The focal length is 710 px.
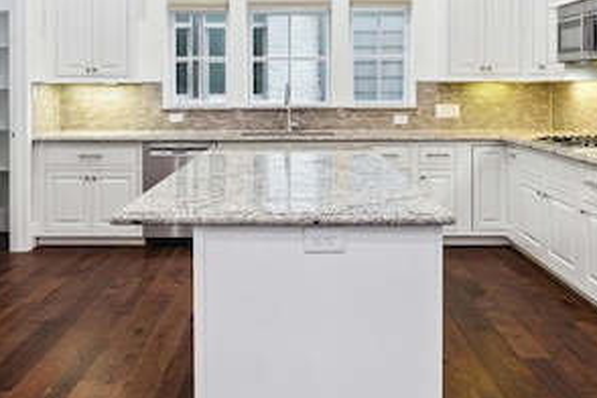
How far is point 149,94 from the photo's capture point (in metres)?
6.39

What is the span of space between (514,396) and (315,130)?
12.0 feet

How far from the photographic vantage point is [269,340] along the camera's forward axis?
7.43 ft

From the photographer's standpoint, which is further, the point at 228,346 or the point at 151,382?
the point at 151,382

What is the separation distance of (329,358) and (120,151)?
4008 mm

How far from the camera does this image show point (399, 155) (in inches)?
231

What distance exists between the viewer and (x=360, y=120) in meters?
6.45

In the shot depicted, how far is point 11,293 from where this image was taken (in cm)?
465

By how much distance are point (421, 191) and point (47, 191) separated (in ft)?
13.6

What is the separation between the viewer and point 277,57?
21.3 feet

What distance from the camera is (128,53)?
6.02m

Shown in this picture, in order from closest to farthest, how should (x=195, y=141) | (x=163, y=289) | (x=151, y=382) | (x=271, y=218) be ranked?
(x=271, y=218), (x=151, y=382), (x=163, y=289), (x=195, y=141)

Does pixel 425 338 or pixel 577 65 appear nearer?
pixel 425 338

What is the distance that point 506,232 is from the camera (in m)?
5.92

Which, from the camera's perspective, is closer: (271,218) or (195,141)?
(271,218)

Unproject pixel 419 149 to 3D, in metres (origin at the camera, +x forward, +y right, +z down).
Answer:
(5.85, 0.99, -0.42)

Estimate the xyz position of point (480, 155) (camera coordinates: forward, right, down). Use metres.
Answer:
(5.86, 1.49, -0.37)

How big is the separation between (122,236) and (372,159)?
3039 millimetres

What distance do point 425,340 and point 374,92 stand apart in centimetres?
449

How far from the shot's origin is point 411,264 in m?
2.24

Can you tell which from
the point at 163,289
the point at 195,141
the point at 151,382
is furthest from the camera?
the point at 195,141

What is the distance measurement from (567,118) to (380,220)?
15.1ft

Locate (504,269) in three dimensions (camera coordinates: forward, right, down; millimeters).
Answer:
(5352, 1514, 500)
